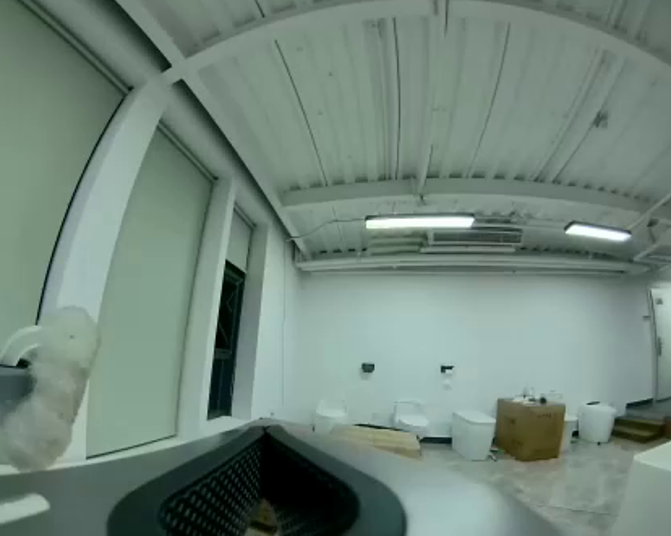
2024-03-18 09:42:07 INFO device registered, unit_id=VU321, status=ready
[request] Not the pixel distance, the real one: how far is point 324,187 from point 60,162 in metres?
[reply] 2.23
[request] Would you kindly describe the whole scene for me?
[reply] The photo looks across a room with white walls, a ribbed white ceiling with exposed beams, and two lit strip lights. Toilets and a brown box stand near the far wall, and tall windows with pale shades line the left side. In the foreground are a grey device with a dark recess and a fluffy, whitish object at the left edge.
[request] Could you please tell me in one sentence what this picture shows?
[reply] It shows a wide-angle view of a white room with several toilets along the far wall, seen past part of a grey device in the foreground.
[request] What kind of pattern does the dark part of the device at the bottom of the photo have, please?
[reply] A perforated, mesh-like pattern
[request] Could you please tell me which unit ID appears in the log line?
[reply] The unit ID in the log line is VU321.
